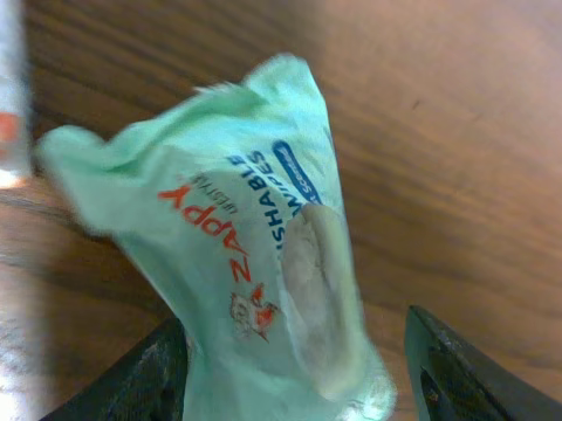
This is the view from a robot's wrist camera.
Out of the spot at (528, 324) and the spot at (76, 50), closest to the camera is the spot at (76, 50).
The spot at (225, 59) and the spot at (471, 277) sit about 137 mm from each other.
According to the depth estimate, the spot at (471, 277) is 167 mm from the camera.
